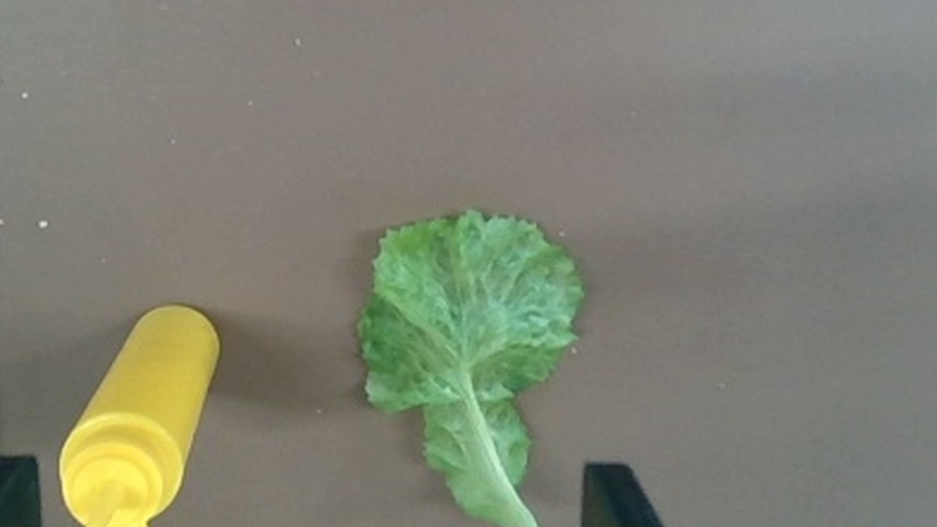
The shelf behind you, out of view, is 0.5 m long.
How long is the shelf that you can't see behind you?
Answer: 0.5 m long.
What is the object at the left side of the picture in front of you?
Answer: It is a yellow squeeze bottle.
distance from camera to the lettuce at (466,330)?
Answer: 47.6 centimeters
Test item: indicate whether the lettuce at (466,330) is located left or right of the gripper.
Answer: right
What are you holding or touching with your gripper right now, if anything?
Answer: Nothing that can be seen.
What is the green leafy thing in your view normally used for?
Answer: Eating, such as in salads or sandwiches.
